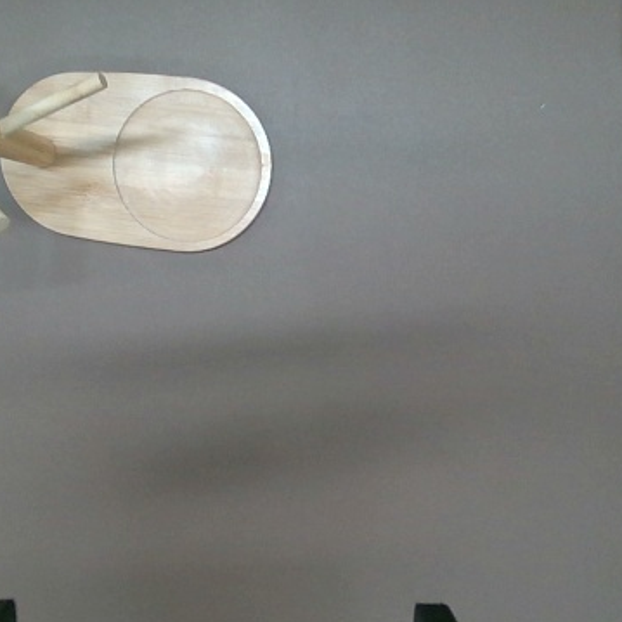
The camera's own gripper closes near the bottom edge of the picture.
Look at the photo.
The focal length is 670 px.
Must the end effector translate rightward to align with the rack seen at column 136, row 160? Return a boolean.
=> False
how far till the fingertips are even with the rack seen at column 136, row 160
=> Approx. 389 mm.
